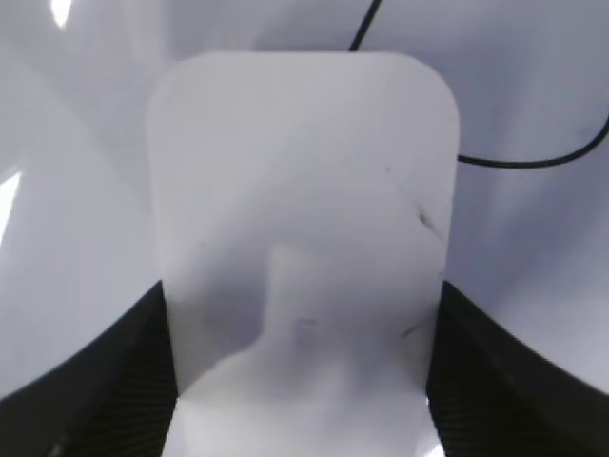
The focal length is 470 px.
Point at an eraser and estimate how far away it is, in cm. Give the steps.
Position in the image: (304, 239)
Edge pixels: (158, 254), (444, 254)
Size in the image = 444 - 158 = 286 px
Actual size ~ 6.1 cm
Depth = focal length * actual size / size in the image = 470 * 6.1 / 286 = 10.0 cm
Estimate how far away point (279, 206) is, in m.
0.097
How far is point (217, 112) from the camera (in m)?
0.093
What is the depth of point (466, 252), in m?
0.146
